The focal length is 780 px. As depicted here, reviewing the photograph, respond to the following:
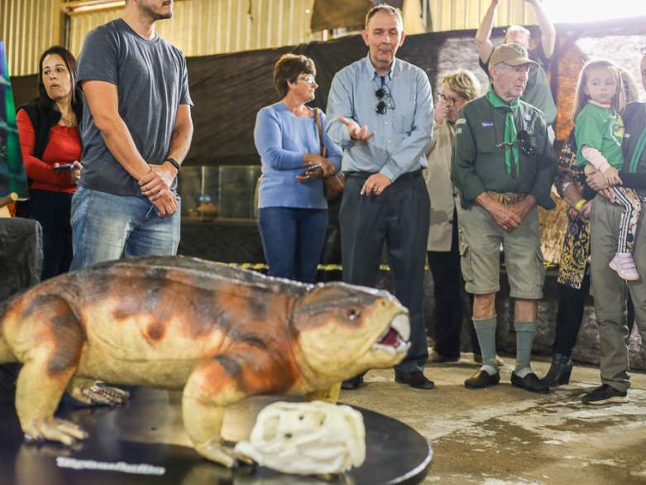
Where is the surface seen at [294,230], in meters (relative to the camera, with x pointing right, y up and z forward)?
(-0.16, 0.06, 4.21)

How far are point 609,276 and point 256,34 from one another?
7.06m

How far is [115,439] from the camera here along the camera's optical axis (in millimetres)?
1437

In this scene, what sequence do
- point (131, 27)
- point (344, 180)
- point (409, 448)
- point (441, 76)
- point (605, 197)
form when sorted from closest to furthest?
point (409, 448), point (131, 27), point (605, 197), point (344, 180), point (441, 76)

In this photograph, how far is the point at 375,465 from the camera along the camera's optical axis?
1.35 m

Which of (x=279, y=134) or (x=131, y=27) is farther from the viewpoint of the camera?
(x=279, y=134)

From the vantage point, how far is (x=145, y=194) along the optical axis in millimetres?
2297

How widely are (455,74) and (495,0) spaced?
54cm

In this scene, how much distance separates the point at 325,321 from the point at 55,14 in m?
11.2

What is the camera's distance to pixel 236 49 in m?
9.99

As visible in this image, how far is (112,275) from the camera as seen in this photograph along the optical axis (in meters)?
1.43

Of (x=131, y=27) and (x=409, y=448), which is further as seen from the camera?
(x=131, y=27)

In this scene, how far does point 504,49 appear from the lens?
4030 mm

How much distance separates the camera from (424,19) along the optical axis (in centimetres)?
843

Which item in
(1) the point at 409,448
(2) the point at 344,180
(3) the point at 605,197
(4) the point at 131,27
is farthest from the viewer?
(2) the point at 344,180

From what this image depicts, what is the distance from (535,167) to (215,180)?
3683 mm

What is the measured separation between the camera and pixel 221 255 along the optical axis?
6619 mm

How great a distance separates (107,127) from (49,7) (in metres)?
10.2

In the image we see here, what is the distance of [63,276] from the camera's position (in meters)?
1.46

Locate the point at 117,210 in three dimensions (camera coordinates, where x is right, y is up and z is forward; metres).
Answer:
(-0.62, 0.10, 2.35)

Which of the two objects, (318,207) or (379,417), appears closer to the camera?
(379,417)

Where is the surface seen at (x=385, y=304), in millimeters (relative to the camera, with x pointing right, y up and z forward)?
(102, -102, 1290)

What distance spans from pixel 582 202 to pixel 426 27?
4902 millimetres
